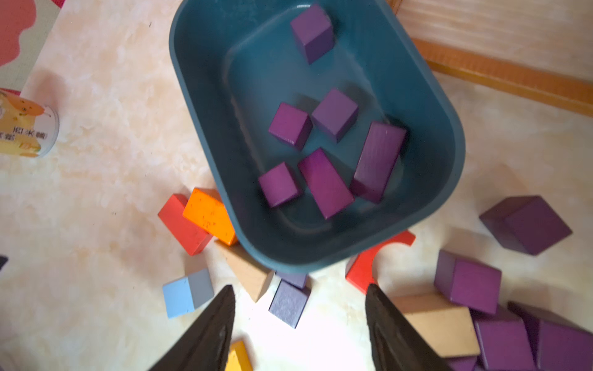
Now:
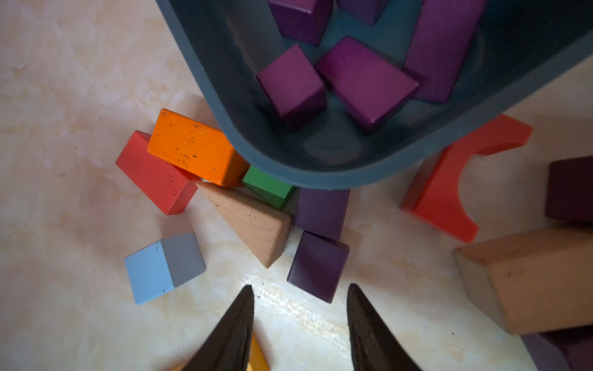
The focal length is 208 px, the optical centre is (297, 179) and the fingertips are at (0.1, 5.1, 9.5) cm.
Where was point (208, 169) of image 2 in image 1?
[222, 233]
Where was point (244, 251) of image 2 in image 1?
[241, 285]
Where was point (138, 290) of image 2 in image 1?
[170, 309]
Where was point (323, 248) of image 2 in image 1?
[293, 292]
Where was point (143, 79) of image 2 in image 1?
[179, 152]
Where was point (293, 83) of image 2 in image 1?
[279, 188]
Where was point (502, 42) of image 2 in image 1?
[412, 173]
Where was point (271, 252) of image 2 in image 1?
[258, 293]
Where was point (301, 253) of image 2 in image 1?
[278, 294]
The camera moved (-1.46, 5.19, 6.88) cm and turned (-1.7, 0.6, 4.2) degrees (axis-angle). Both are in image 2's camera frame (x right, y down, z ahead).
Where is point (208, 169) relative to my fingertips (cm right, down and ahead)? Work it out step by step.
In image 1: (222, 233)
Lens distortion: small, but non-square pixels can throw off triangulation
Estimated depth ~ 12.5 cm
Right of the camera = (x - centre x) * depth / focal length = (208 - 297) * 12.5 / 208 = -5.3 cm
Down from the camera = (y - centre y) * depth / focal length = (169 - 179) * 12.5 / 208 = -0.6 cm
From the fingertips = (right, down, depth) - fingertips = (-5.3, -0.6, 12.5) - (0.1, 5.1, 9.5) = (-5.4, -5.7, 3.0) cm
Would the fingertips close on that exact spot? no
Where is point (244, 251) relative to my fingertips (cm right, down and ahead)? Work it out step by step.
In image 1: (241, 285)
Lens distortion: small, but non-square pixels can throw off triangulation
Estimated depth ~ 14.8 cm
Right of the camera ~ -3.8 cm
Down from the camera ~ 4.8 cm
From the fingertips = (right, down, depth) - fingertips = (-3.8, 4.8, 14.8) - (0.1, 5.1, 9.5) = (-3.9, -0.3, 5.3) cm
Would the fingertips close on that exact spot? no
